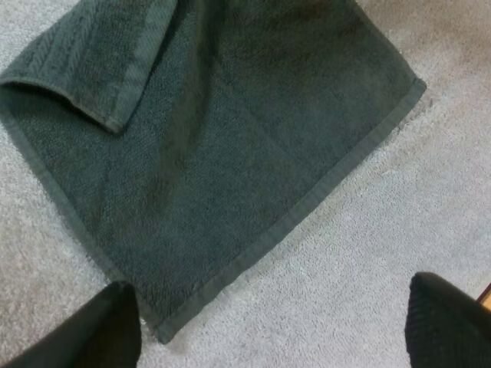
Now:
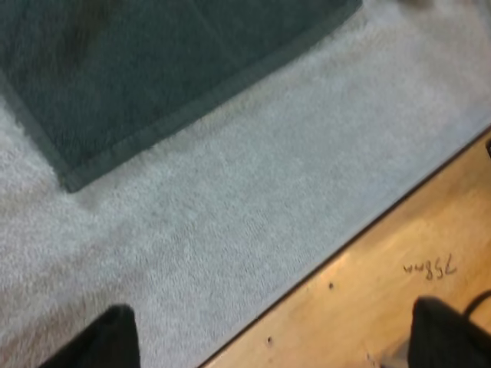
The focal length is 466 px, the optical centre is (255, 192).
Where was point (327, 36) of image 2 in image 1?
[395, 128]
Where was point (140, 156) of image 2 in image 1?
[224, 289]
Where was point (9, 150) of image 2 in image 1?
hidden
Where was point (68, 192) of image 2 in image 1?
[161, 342]
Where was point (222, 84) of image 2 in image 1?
[295, 201]
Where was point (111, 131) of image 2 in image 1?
[197, 272]
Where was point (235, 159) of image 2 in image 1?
[317, 273]
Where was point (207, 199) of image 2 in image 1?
[295, 321]
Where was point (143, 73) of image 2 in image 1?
[220, 208]
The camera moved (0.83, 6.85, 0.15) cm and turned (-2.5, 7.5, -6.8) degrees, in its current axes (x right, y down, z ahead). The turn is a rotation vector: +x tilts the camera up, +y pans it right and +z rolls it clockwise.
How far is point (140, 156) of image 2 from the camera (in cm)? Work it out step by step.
Same point in image 1: (224, 289)
Lens distortion: small
Without the rotation = (224, 289) rotated by (2.5, -7.5, 6.8) degrees = (152, 262)
Shift in y = 262 - 156 = 106 px
Pixels from centre = 262 - 192 = 70 px
Depth = (focal length · move down - pixels from centre · move ahead) / shift = (466 · 6.85 - 70 · 0.15) / 106 = (3192.1 - 10.5) / 106 = 3181.6 / 106 = 30.0 cm
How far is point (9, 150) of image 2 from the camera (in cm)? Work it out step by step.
Same point in image 1: hidden, so can't triangulate
Depth ≈ 26.3 cm
